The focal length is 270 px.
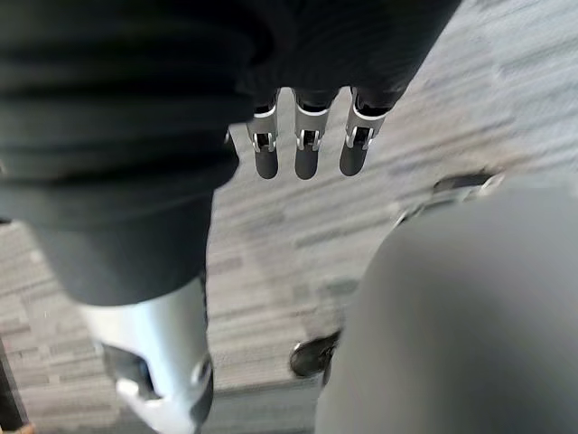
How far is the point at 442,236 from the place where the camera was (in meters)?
0.190

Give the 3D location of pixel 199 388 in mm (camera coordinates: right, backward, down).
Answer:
(-30, -98, 57)

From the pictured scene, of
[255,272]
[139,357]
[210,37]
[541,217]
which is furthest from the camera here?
[255,272]

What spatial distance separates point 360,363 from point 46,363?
5.090 ft

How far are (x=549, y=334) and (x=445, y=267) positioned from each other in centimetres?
5.7

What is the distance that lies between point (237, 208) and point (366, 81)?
756 millimetres

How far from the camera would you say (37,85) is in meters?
0.042

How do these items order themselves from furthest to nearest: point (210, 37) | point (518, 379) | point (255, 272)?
point (255, 272) > point (518, 379) > point (210, 37)

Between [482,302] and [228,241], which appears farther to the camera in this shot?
[228,241]

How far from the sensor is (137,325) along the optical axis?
73 millimetres

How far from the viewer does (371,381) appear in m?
0.154

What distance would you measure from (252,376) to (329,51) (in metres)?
1.024

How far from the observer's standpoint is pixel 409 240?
7.93 inches

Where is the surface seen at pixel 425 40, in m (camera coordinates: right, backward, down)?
(0.039, -0.074, -0.051)

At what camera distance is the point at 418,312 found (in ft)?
0.524

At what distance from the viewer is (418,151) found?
629mm

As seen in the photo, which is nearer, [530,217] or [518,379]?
[518,379]

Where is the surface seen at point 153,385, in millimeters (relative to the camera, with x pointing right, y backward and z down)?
(-43, -90, 52)

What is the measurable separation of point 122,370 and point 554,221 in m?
0.239

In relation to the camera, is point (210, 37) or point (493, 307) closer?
point (210, 37)

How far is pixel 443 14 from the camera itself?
0.218ft

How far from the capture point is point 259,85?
0.076 meters

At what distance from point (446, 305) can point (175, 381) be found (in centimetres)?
14.3
